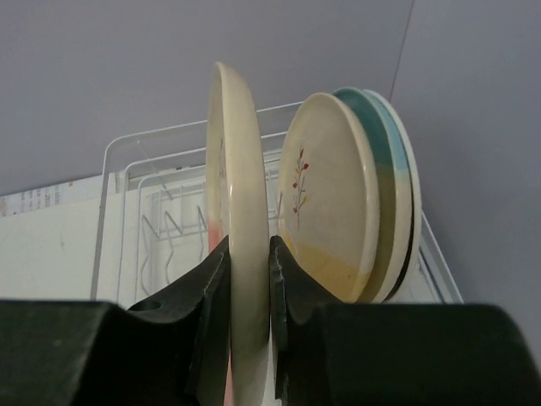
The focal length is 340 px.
Estimate the camera's range to the spot at pixel <336, 96>. (in inches) Answer in a sentence.
I'd estimate 11.1 inches.
What's the range from the camera to the spot at pixel <457, 152>? (in inches) Tell me briefly.
Maybe 14.3 inches.
Along the viewing direction, how far away is the spot at pixel <266, 292>? (in inches) Tell me briefly.
Looks like 4.5 inches.
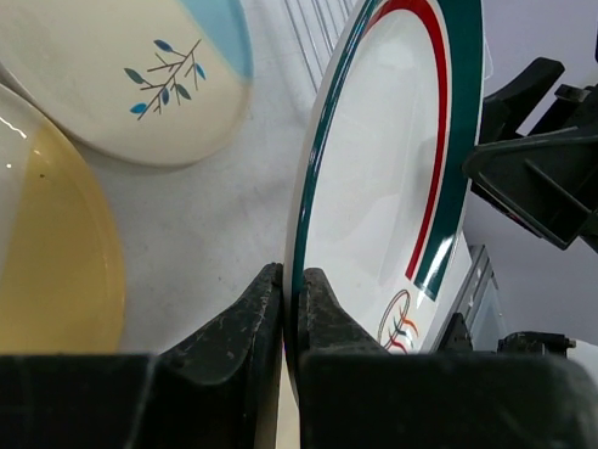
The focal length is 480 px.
Estimate the camera's range to the spot at pixel <571, 187>. (in inches) Answer in a sentence.
I'd estimate 9.8 inches.
What's the range from the camera to the spot at pixel <63, 180>? (in inches) Tell me briefly.
Maybe 9.9 inches.
Along the viewing direction, how far away is the spot at pixel <519, 349>? (in inches) Tell me briefly.
Looks like 21.2 inches.
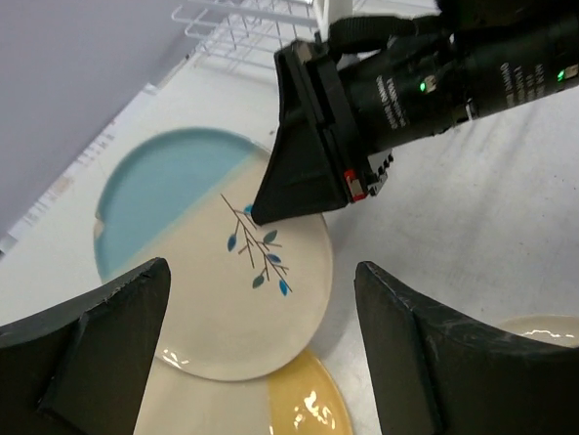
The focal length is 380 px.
Estimate the camera's range to the spot at pixel <490, 184>. (in inches) Answer in a sentence.
I'd estimate 14.7 inches.
What's the range from the camera to the spot at pixel <232, 34>? (in inches) Tell me briefly.
Maybe 23.6 inches.
Along the viewing direction, how far away is the spot at pixel <235, 249>? (in inches) Tell me briefly.
Looks like 11.6 inches.
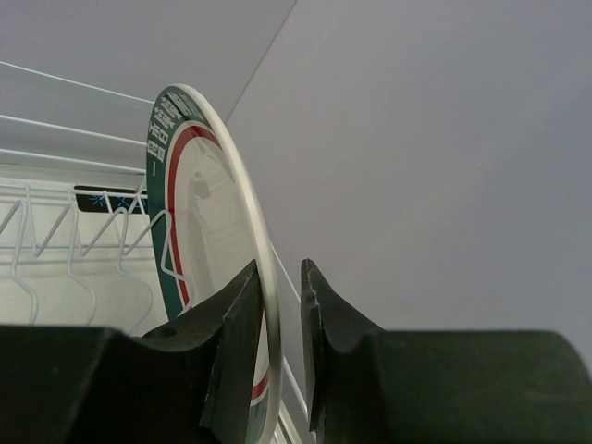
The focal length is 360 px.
Estimate the camera's range to the spot at pixel <449, 276>. (in inches) Answer in a sentence.
I'd estimate 10.0 inches.
What's the range from the camera to the spot at pixel <198, 141>? (in inches) Tell me briefly.
Maybe 7.7 inches.
Along the viewing direction, how far away is the spot at pixel <508, 177>? (in inches) Tell me briefly.
Looks like 9.0 inches.
